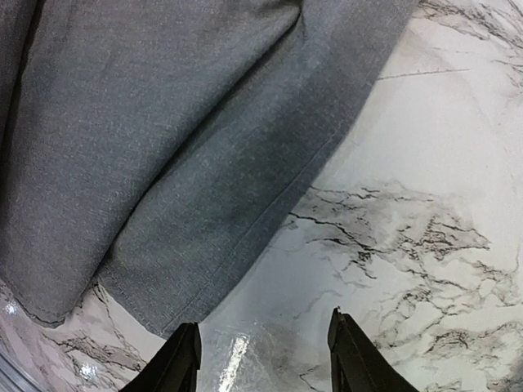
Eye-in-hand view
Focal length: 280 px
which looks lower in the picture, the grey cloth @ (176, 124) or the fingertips the fingertips
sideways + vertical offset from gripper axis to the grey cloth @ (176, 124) 1.3in to the left; 2.6in up
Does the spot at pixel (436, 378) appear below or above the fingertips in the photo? below
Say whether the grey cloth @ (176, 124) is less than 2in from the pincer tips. no
